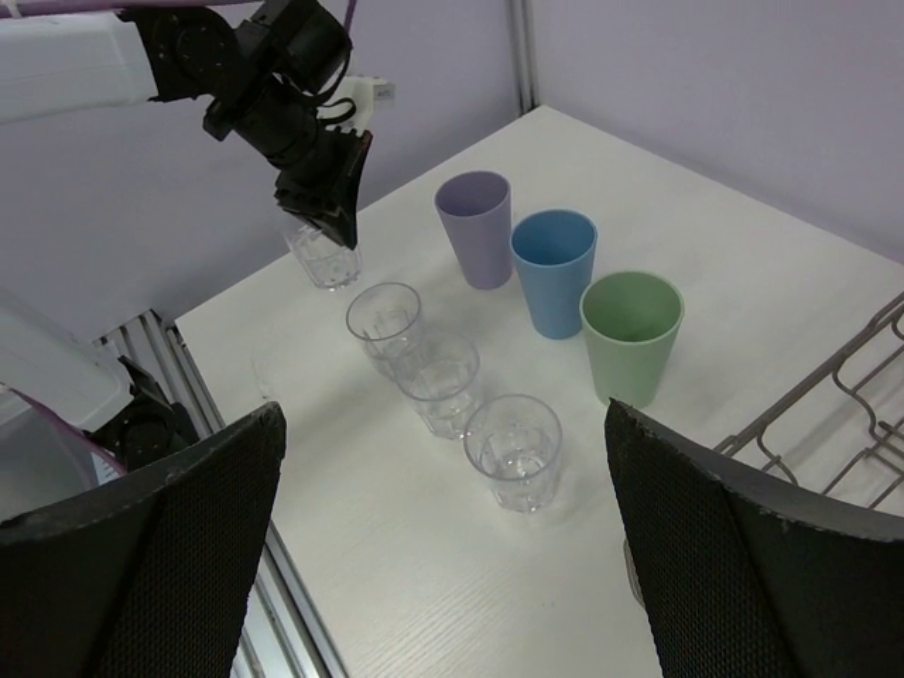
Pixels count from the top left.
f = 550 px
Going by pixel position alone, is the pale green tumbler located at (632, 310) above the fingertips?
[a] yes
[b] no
a
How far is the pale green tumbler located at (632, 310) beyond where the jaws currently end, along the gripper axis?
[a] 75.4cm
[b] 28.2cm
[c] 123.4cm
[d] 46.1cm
b
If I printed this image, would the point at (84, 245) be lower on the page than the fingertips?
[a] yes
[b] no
b
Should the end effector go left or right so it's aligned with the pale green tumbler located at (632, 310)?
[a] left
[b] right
b
